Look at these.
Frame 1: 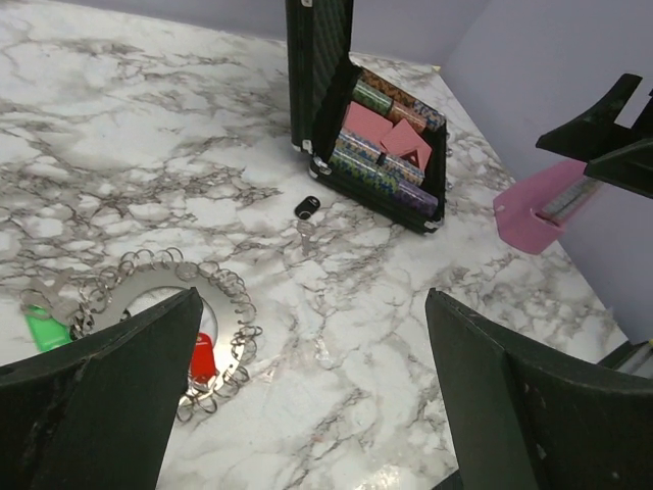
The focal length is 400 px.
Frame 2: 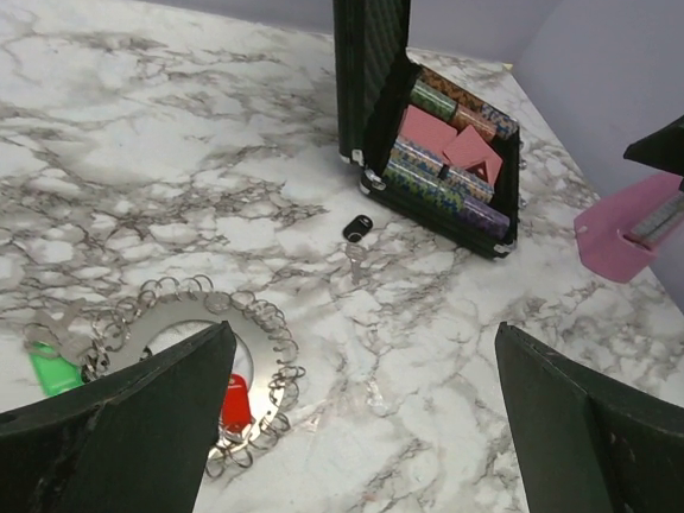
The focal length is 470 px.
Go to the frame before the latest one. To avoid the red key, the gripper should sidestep right.
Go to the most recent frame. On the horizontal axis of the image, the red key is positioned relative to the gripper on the left.
